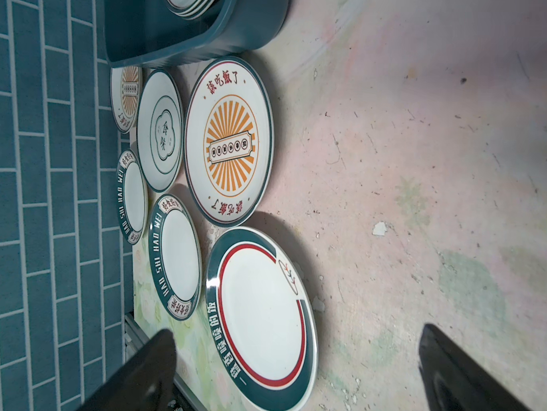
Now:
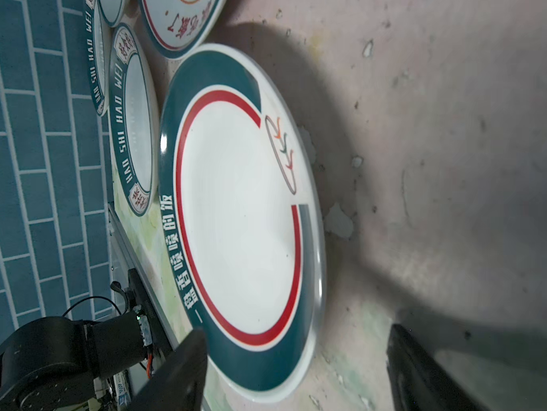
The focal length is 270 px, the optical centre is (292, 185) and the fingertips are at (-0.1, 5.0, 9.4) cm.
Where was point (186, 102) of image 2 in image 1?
[225, 249]
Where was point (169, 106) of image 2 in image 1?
[214, 253]
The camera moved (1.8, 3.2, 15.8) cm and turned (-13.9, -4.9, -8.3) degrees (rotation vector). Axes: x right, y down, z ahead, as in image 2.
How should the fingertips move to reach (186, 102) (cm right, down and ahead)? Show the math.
Same point in image 1: (225, 249)
Lens distortion: small, but non-square pixels can throw off triangulation
Depth by eye ≈ 16.8 cm
Right of the camera ≈ -6.6 cm
Down from the camera ≈ -4.8 cm
From the fingertips = (right, down, depth) - fingertips = (-6.6, -4.8, 16.8) - (-0.1, 5.0, 9.4) = (-6.5, -9.8, 7.4) cm
Between the fingers? no
